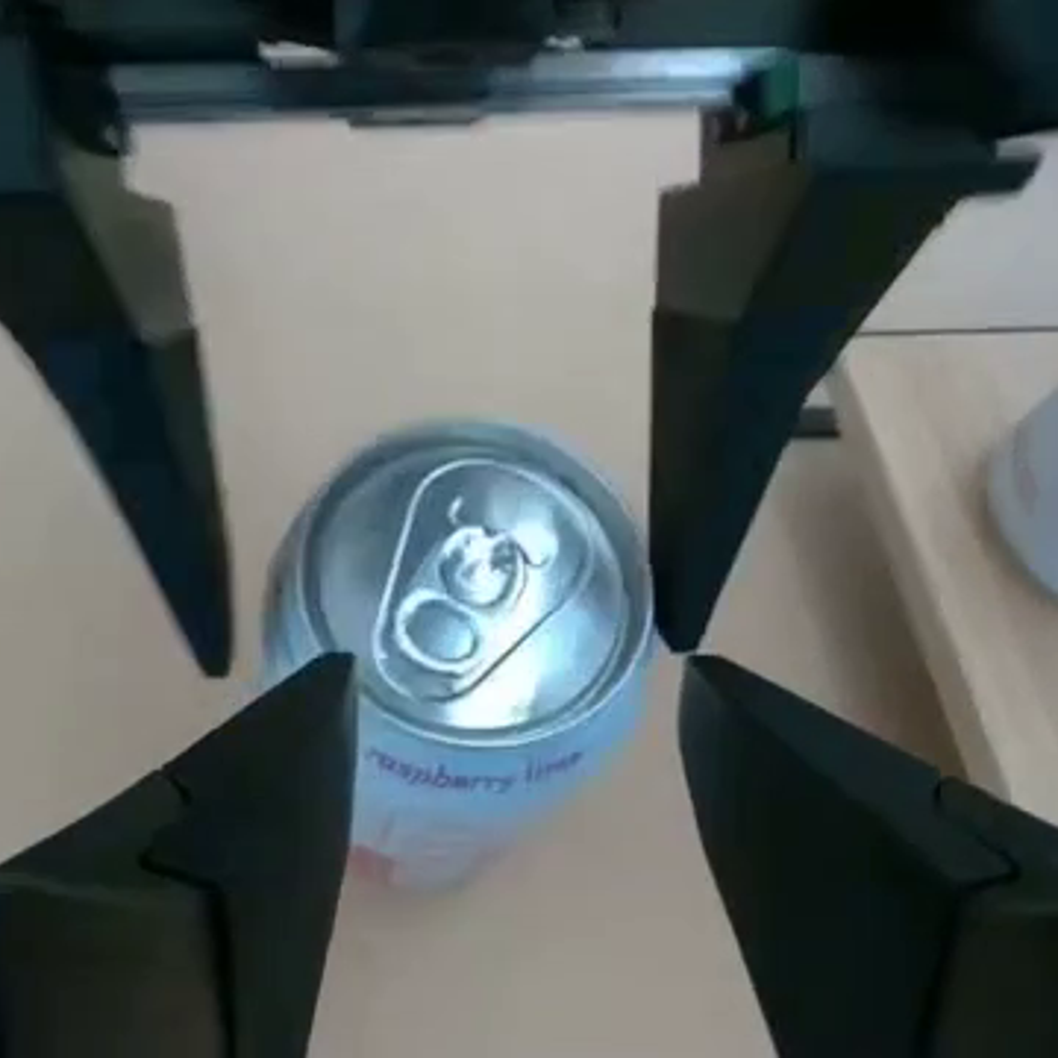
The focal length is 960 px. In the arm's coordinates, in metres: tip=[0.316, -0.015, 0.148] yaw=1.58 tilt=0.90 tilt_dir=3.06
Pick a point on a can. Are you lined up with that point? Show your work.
Can: at (468, 624)
Where the gripper would land, going straight down: (488, 781)
Gap right in the image ~ -0.003 m
Gap up in the image ~ 0.021 m
Image right, in the arm's axes = (cos(yaw), sin(yaw)) = (cos(1.58), sin(1.58)) = (-0.009, 1.000)
Image up, in the arm's axes = (-sin(yaw), cos(yaw)) = (-1.000, -0.009)
Move = gap right * image right + gap up * image up = -0.003 * (-0.009, 1.000) + 0.021 * (-1.000, -0.009) = (-0.021, -0.003) m
Goal = tip + move = (0.316, -0.015) + (-0.021, -0.003) = (0.295, -0.018) m
Distance to move = sqrt((-0.021)**2 + (-0.003)**2) = 0.021 m
Lined up (within 0.02 m)? 0.021 >= 0.02, so no
